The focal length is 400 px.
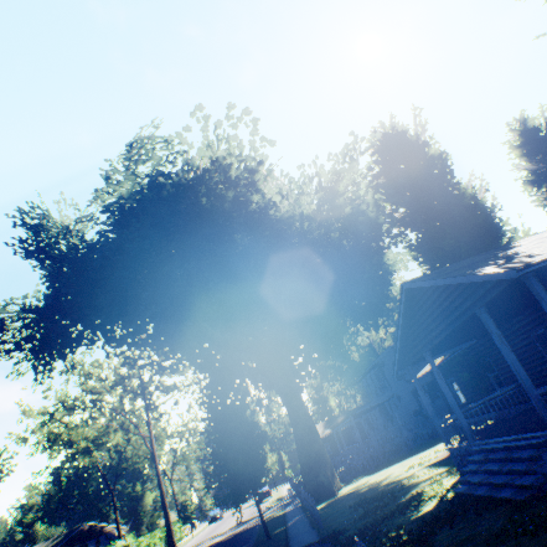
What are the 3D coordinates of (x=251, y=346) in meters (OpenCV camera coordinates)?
(-1.61, 5.67, 33.00)

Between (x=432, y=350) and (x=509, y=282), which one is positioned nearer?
(x=509, y=282)

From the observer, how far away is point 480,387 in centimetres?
2181

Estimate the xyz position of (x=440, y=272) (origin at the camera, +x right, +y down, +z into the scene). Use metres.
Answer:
(5.81, -0.08, 13.24)

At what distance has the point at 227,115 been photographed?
98.8 ft

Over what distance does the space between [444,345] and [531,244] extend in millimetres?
5910

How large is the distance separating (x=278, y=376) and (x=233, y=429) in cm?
1044

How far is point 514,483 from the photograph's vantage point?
10.1m

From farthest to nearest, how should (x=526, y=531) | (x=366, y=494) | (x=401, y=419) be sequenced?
(x=401, y=419) > (x=366, y=494) > (x=526, y=531)

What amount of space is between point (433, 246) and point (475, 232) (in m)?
2.79

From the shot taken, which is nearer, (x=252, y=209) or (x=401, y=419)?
(x=252, y=209)

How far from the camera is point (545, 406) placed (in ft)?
32.4

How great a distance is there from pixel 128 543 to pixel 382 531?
132ft

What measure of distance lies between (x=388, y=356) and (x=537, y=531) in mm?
34388

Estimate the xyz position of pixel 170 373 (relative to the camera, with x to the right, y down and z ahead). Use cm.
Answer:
(-1187, 1155, 5016)

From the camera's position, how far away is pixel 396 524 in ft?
44.5

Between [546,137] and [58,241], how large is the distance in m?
38.0

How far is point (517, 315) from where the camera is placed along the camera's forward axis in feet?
55.0

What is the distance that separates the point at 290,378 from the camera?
1320 inches

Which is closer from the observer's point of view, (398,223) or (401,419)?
(398,223)

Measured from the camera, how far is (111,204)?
29483 millimetres

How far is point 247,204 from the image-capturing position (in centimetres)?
2782

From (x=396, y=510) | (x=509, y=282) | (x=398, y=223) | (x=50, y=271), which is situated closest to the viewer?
(x=509, y=282)
